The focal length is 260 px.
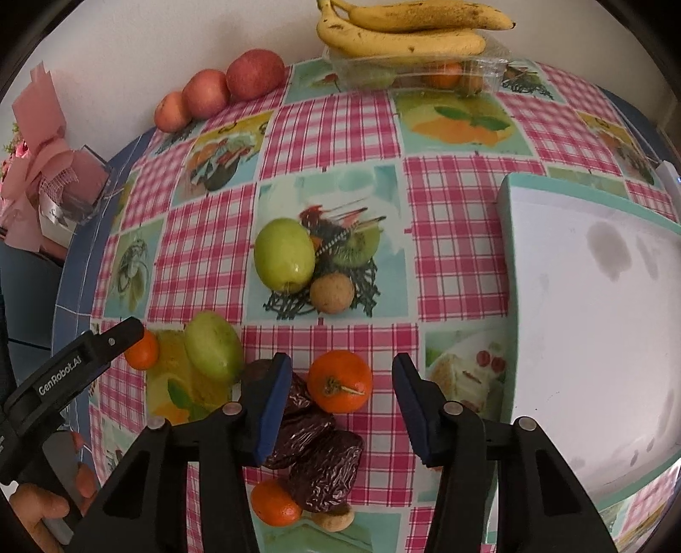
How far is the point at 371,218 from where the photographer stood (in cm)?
17.8

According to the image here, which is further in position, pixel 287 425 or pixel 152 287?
pixel 152 287

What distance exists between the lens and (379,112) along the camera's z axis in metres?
0.201

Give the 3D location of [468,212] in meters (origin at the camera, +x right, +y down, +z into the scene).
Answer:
(0.091, -0.056, 0.161)

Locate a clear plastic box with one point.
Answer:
[415,72]

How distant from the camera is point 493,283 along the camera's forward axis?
14.7 cm

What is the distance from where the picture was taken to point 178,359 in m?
0.190

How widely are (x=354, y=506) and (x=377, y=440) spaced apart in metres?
0.055

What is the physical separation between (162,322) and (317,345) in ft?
0.512

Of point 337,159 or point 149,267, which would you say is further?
point 149,267

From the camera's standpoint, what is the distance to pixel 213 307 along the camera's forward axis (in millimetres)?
192

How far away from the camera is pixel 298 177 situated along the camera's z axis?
0.199 m

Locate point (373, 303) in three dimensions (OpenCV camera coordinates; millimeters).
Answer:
(21, 7, 163)

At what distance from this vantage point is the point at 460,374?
0.458 ft

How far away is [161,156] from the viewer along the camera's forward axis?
0.933 ft

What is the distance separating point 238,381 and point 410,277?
13.4 cm

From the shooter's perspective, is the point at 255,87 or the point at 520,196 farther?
the point at 255,87

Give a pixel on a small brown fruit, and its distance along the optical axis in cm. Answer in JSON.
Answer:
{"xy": [332, 293], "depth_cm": 14.7}

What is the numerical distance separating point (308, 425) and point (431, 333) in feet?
0.295

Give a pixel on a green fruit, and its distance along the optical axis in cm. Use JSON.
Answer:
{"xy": [284, 254], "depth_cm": 14.9}
